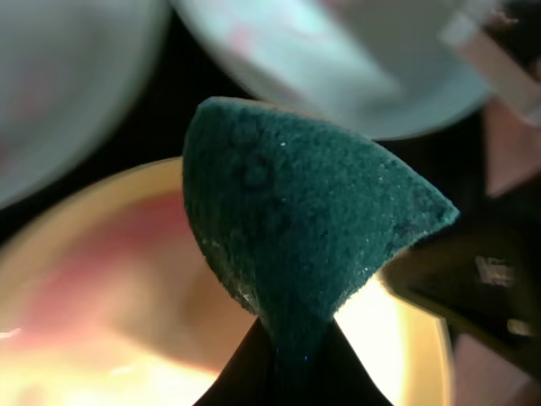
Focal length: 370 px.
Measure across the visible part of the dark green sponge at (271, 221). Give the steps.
Actual size ≈ 4.9 cm
Edges: (219, 279), (353, 133)
Apparent size = √((353 − 219)² + (279 − 133)²) = 198 px
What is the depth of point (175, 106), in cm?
14.8
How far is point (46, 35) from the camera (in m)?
0.12
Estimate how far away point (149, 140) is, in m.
0.14
